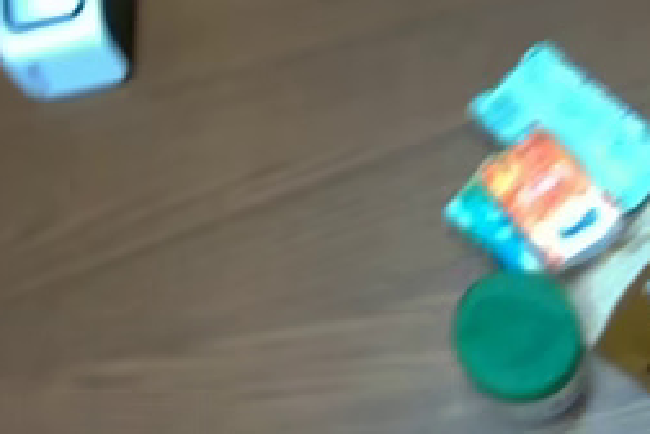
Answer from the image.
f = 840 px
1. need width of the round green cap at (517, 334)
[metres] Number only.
0.063
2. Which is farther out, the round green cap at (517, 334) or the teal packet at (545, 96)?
teal packet
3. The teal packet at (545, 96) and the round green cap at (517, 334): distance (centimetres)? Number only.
17.3
